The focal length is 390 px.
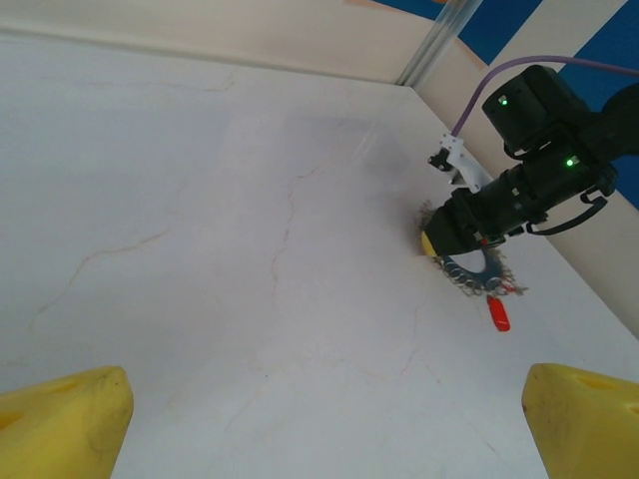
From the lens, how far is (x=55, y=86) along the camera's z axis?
397mm

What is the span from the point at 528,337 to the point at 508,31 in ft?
1.851

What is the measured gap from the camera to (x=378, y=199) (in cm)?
53.4

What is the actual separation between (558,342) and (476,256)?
0.500ft

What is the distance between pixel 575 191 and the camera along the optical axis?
14.68 inches

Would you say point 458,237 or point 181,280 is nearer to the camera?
point 181,280

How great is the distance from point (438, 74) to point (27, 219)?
2.610 feet

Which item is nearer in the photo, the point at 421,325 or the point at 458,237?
the point at 421,325

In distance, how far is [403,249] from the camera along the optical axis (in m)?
0.491

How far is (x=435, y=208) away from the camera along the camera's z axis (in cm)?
58.8

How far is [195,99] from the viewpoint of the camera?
1.597 ft

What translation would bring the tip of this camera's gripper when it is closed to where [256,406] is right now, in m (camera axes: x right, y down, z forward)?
(-0.049, 0.091, 0.199)

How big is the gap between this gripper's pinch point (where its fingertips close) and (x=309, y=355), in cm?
25.5

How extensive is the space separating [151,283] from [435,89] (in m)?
0.751

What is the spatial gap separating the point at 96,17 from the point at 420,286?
514 millimetres

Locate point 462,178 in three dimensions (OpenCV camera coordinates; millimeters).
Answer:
(168, -71, 461)

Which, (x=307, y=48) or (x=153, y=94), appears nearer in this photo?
(x=153, y=94)

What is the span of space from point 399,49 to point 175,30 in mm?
459

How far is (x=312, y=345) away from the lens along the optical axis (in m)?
0.347

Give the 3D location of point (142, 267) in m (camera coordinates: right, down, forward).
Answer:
(-0.145, 0.024, 0.319)

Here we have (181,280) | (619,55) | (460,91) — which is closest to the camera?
(181,280)

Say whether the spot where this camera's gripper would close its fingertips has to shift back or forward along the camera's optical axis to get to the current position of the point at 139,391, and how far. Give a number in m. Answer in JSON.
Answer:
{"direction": "forward", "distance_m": 0.170}

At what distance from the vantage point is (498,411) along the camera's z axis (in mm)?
397

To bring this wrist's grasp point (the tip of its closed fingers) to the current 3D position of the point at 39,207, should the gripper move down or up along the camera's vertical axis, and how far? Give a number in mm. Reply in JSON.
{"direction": "up", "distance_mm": 60}

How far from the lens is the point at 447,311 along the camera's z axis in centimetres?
45.6

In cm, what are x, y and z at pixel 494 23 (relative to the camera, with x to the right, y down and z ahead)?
(33.2, -40.9, 73.8)

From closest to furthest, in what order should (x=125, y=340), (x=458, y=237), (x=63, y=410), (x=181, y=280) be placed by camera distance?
1. (x=63, y=410)
2. (x=125, y=340)
3. (x=181, y=280)
4. (x=458, y=237)
